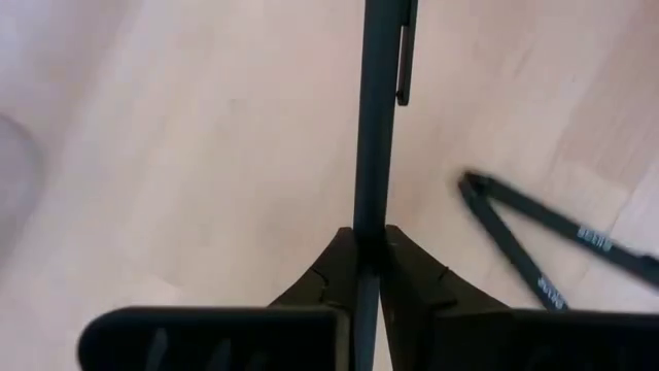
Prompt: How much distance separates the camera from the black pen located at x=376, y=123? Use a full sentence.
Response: The black pen located at x=376, y=123 sits 0.089m from the camera.

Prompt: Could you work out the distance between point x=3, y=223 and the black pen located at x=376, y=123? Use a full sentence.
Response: The black pen located at x=376, y=123 lies at a distance from point x=3, y=223 of about 0.227m.

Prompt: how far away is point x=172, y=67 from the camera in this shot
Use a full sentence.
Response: As far as I can tell, point x=172, y=67 is 0.190m from the camera.

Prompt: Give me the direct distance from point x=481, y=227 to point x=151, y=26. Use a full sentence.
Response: Point x=151, y=26 lies at a distance from point x=481, y=227 of about 0.220m.

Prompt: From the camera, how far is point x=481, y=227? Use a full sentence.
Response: Point x=481, y=227 appears at a camera distance of 0.188m.

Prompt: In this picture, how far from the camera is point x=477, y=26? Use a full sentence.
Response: Point x=477, y=26 is at a depth of 0.187m.

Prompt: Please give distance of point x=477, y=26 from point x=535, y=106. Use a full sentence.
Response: The estimated distance from point x=535, y=106 to point x=477, y=26 is 0.056m.

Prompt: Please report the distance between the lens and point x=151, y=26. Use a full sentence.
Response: Point x=151, y=26 is at a depth of 0.189m.

